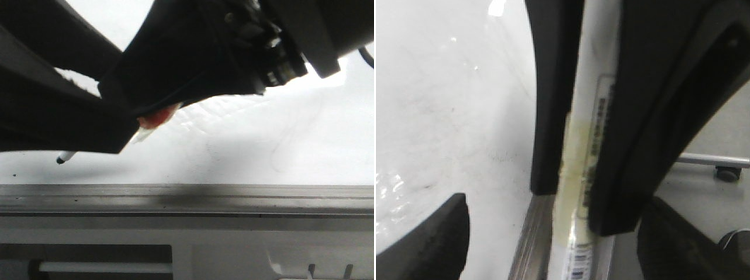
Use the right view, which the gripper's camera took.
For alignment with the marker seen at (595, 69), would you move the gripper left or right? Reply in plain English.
To grasp the marker seen at (595, 69), the jaws have to slide right.
